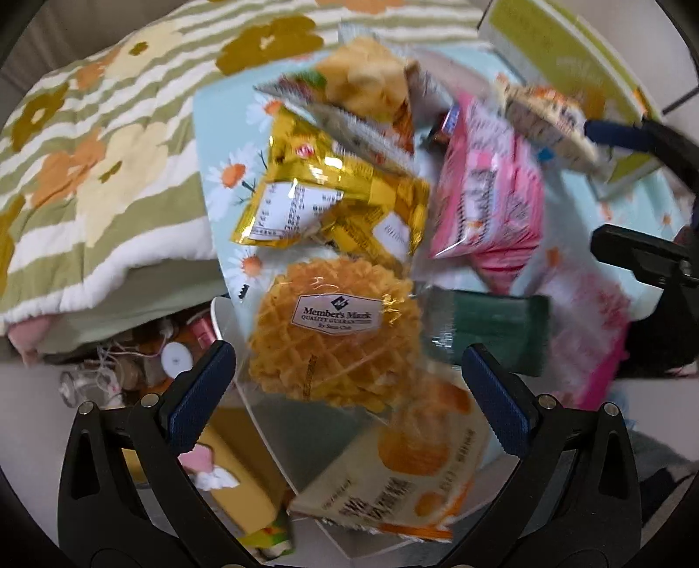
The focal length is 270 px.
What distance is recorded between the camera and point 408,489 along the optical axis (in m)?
0.100

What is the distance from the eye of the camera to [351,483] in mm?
109

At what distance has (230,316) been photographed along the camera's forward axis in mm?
153

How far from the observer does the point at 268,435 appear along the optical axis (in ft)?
0.401

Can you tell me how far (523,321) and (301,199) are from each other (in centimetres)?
16.5

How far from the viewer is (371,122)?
0.147 meters

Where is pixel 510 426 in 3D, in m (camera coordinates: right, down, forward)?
(0.051, 0.050, 0.063)

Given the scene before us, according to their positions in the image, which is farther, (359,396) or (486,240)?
(486,240)

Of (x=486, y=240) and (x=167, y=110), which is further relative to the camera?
(x=167, y=110)

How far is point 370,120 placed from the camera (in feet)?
0.481

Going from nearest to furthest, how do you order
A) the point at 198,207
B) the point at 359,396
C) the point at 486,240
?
1. the point at 359,396
2. the point at 486,240
3. the point at 198,207

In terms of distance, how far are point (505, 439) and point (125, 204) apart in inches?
20.07

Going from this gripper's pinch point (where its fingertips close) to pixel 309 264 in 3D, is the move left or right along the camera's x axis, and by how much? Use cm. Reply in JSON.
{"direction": "left", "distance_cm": 2.3}

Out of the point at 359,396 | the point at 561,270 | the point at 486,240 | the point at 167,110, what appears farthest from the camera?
the point at 167,110

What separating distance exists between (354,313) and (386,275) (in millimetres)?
31

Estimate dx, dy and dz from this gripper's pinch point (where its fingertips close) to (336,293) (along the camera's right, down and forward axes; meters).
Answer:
(-0.007, -0.022, 0.006)

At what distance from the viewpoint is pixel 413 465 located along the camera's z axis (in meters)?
0.106

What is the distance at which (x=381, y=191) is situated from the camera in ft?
0.453

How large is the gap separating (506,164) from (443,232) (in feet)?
0.184

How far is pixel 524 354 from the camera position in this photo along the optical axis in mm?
151

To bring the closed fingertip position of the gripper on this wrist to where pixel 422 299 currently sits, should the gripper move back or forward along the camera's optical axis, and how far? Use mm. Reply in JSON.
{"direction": "forward", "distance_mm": 47}

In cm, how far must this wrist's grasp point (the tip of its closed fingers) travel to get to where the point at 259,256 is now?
8.8

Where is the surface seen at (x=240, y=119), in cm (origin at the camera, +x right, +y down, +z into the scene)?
(-9.6, -13.1, 19.7)

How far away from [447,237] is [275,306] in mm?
98

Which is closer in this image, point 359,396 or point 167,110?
point 359,396

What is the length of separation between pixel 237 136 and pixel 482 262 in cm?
21.4

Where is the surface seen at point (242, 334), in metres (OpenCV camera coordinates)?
(-0.071, 0.043, 0.164)
